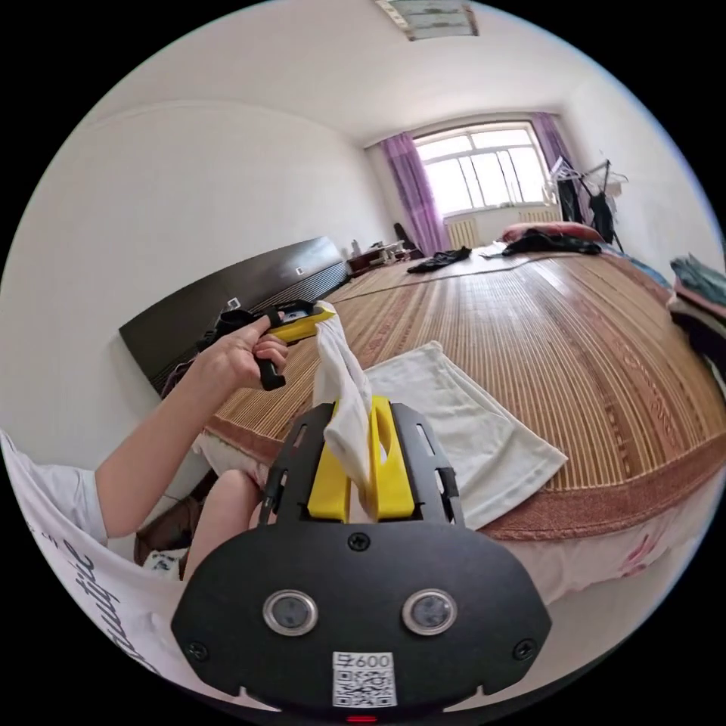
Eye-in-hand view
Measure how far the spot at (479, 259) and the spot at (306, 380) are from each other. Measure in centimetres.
152.2 centimetres
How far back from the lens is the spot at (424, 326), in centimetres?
79.0 centimetres
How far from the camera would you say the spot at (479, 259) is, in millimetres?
1352 millimetres
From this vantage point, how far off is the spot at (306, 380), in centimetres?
79.4 centimetres
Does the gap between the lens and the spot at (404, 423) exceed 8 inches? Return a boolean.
false
